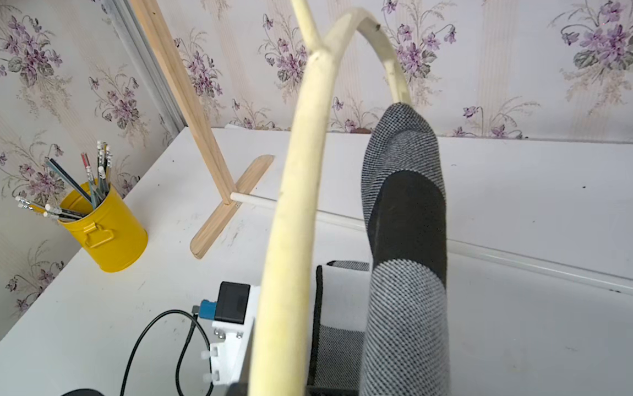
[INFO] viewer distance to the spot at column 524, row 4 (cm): 52
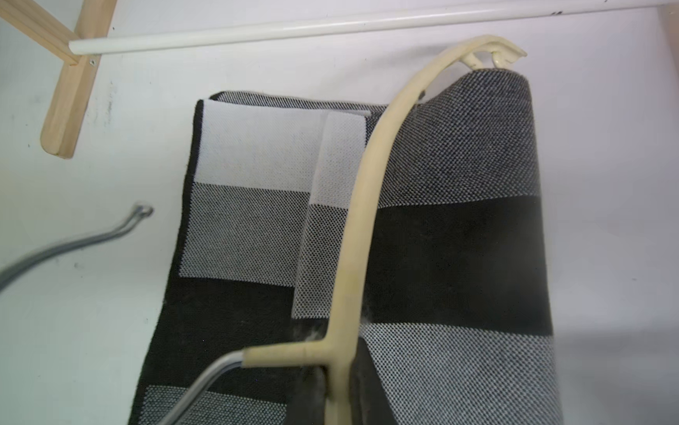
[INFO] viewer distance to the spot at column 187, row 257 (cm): 22
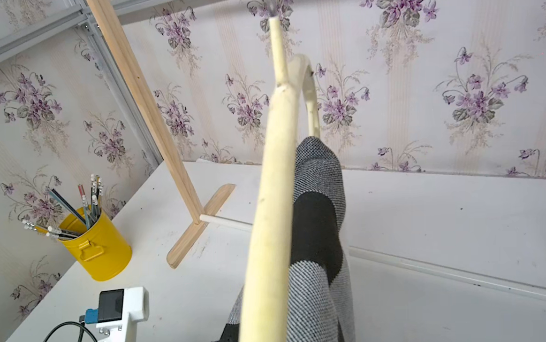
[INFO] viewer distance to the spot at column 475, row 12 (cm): 51
